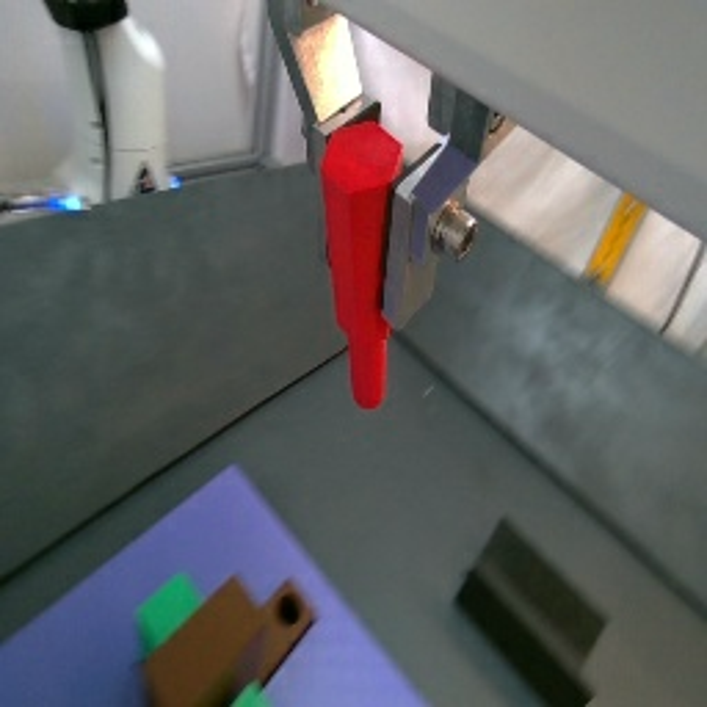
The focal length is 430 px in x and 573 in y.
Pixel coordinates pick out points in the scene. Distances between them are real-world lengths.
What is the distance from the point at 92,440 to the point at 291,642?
0.765ft

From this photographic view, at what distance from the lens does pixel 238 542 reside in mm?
358

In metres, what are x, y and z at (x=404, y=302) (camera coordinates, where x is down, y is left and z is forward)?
(-0.012, -0.017, 0.125)

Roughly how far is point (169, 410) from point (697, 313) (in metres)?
0.707

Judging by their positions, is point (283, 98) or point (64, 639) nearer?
point (64, 639)

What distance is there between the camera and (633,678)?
0.429 metres

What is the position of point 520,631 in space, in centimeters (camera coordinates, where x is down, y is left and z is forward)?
(18.5, -15.8, 38.6)

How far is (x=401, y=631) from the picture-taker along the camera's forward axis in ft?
1.318

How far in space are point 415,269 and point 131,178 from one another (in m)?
0.524

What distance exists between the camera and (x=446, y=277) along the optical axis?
0.684 metres

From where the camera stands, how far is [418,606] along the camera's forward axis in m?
0.422

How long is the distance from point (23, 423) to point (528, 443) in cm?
57.6

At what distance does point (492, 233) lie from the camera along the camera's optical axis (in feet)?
2.220

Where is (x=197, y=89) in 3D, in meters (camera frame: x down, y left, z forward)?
(-0.443, 0.326, 0.949)

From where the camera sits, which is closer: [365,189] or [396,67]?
[365,189]

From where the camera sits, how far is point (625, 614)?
473 millimetres

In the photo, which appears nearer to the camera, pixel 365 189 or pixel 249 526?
pixel 365 189

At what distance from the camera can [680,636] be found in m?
0.473

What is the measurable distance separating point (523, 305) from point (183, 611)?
1.805 feet

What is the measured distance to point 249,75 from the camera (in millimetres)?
1007

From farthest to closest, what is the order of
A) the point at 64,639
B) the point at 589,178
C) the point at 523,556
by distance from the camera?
the point at 589,178 → the point at 523,556 → the point at 64,639

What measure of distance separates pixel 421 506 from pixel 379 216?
422mm

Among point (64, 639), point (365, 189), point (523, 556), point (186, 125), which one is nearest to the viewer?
point (365, 189)
